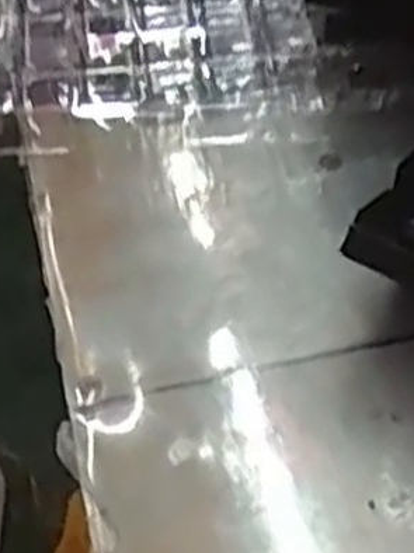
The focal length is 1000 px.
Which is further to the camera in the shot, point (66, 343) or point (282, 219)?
point (282, 219)

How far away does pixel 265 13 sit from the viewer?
554 millimetres

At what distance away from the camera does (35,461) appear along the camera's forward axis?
1.181 meters

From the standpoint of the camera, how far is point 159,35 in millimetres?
547

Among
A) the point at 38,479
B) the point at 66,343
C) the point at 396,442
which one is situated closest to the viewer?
the point at 396,442

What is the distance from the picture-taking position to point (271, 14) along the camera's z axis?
0.554 m

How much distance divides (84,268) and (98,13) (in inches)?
6.38

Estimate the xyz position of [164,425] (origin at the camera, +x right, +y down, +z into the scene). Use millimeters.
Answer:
(-17, 61, 404)

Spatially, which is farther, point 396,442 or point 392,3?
point 392,3

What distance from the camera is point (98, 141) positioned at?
50.6 cm

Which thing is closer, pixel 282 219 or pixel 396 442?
pixel 396 442

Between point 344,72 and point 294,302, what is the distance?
13.1 centimetres

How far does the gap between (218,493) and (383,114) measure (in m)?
0.223

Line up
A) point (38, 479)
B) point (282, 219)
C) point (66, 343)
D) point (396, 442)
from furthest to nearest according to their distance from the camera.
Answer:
point (38, 479) > point (282, 219) > point (66, 343) > point (396, 442)

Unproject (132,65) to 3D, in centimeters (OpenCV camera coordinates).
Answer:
(-3.9, -11.1, 52.9)

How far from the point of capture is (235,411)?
408 millimetres

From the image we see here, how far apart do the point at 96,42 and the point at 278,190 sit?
132mm

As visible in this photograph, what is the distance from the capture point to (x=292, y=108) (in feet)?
1.683

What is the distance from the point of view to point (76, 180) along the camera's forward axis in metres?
0.510

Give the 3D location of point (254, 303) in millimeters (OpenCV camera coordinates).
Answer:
(22, 12, 452)

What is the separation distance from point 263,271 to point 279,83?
0.113 metres

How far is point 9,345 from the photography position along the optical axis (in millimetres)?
1104
